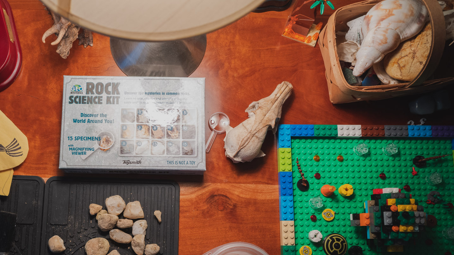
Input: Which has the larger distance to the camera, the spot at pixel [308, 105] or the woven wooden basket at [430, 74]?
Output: the spot at pixel [308, 105]
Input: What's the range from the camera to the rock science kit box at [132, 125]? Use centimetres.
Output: 54.1 centimetres
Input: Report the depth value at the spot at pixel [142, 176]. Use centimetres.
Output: 56.1 centimetres
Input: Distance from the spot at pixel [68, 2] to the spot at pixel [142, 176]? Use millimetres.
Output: 338 millimetres
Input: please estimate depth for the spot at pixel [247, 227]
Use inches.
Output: 22.0 inches
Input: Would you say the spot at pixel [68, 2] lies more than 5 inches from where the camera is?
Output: yes
